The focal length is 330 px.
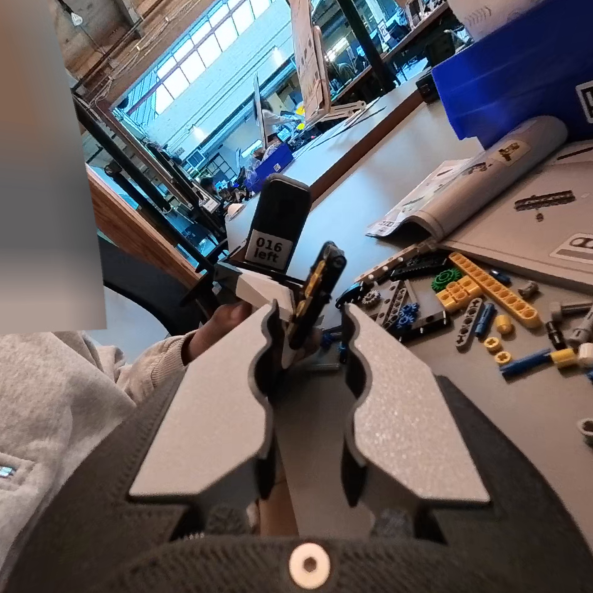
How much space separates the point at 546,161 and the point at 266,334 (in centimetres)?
28.8

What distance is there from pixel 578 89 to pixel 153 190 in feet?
2.524

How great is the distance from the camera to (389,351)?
0.327ft

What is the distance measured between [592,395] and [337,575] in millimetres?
140

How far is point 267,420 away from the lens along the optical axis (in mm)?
76

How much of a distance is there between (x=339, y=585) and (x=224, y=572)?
0.017 metres

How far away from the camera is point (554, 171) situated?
25.2cm

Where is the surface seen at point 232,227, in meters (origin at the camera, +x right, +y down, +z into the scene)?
(-0.275, -0.290, 1.526)

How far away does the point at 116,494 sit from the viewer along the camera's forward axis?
0.200 ft

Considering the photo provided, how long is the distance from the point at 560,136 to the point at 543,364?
0.212m

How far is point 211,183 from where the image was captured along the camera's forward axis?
5202mm

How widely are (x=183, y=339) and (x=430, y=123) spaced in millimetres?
586

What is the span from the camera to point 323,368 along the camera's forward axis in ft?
0.873

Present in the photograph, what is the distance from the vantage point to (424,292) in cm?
25.9

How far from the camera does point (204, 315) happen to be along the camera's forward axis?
157.5 cm

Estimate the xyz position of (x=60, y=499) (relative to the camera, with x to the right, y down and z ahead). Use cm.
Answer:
(-4.4, 3.8, 6.0)

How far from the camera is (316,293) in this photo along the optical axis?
16.1cm

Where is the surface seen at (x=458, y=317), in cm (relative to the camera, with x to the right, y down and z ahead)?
(10.6, 1.5, 21.4)
